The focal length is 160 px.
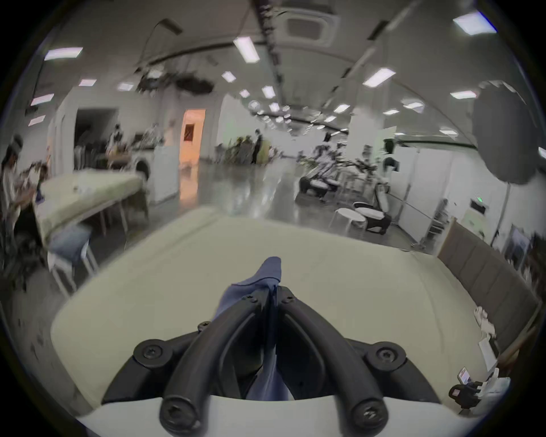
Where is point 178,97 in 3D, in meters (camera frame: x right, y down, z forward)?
(-4.291, -5.512, 5.075)

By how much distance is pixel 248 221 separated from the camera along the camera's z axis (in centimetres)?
101.0

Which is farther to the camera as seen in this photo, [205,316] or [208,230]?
[208,230]

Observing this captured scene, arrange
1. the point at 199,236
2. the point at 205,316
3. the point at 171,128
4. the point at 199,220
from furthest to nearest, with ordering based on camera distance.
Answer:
1. the point at 171,128
2. the point at 199,220
3. the point at 199,236
4. the point at 205,316

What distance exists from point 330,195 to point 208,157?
5.39 meters

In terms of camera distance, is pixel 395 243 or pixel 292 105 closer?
pixel 395 243

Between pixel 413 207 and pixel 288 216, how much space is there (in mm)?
2554

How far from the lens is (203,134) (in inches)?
241.35

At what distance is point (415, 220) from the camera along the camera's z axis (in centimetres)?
232.5

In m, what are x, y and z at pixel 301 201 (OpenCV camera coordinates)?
(0.638, -0.395, 3.580)

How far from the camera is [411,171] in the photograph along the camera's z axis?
2.54 meters

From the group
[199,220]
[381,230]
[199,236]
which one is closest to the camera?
[199,236]

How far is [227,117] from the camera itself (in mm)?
6081

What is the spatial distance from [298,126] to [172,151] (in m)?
6.25

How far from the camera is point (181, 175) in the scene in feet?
13.03

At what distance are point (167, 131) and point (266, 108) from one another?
4637 millimetres

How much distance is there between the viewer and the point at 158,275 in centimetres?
46.1

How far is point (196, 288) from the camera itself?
467 millimetres

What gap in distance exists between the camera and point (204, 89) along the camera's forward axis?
4.85 meters

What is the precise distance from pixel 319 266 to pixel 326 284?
0.389ft

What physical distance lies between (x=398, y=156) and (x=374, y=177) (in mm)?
2192

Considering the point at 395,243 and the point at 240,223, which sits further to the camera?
the point at 395,243

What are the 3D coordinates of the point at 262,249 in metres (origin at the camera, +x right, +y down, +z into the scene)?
(-0.052, 0.145, 0.757)
